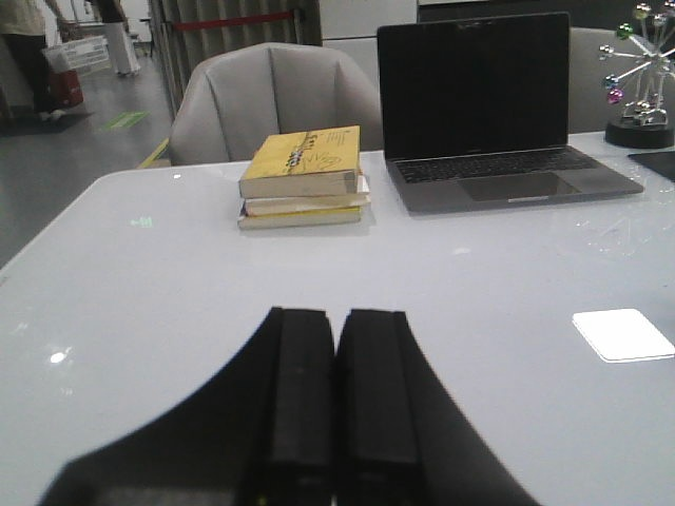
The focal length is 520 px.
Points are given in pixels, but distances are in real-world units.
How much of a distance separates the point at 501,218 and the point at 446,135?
240 mm

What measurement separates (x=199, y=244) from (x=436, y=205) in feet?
0.958

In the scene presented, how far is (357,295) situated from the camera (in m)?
0.487

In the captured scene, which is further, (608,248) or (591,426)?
(608,248)

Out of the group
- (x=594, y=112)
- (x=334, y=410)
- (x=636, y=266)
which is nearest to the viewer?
(x=334, y=410)

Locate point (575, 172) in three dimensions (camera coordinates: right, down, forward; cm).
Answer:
(32.7, -7.9, 71.9)

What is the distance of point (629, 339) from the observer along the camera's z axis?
0.407m

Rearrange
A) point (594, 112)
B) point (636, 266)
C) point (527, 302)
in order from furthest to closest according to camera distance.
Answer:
point (594, 112), point (636, 266), point (527, 302)

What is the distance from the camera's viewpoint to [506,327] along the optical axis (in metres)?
0.430

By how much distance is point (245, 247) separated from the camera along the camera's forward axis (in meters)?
0.597

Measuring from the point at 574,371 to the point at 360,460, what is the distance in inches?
14.14

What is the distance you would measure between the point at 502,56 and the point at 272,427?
0.813 meters

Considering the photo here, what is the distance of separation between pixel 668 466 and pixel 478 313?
176mm

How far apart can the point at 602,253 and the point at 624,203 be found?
144 mm

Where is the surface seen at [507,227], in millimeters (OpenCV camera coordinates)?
(196, -3, 601)

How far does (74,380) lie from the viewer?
403 mm

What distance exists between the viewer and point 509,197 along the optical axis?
2.141 ft

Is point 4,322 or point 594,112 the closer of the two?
point 4,322

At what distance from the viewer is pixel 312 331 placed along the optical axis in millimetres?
107

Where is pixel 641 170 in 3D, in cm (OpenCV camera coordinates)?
(43.0, -8.4, 74.0)

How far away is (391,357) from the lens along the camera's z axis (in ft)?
0.314

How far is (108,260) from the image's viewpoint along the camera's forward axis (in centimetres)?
58.9
